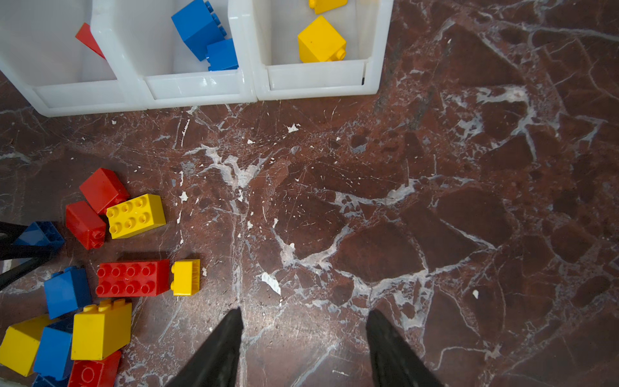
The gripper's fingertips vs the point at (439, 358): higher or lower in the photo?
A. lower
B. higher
B.
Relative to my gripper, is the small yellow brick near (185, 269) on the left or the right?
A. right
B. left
B.
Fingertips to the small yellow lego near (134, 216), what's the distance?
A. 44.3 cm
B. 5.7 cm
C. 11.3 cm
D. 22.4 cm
D.
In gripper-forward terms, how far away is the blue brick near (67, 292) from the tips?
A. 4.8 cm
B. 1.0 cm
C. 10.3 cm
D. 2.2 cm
C.
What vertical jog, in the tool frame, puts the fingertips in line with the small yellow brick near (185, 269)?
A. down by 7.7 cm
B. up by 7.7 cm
A.
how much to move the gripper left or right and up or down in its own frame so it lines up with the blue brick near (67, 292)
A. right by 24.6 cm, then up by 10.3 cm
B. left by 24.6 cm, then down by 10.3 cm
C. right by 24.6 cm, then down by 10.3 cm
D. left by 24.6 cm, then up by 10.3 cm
B.
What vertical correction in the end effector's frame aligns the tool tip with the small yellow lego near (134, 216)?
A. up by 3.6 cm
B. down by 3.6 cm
B.
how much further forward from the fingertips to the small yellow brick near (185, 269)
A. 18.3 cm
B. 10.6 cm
B.
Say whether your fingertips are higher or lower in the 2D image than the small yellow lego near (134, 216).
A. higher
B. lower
B.
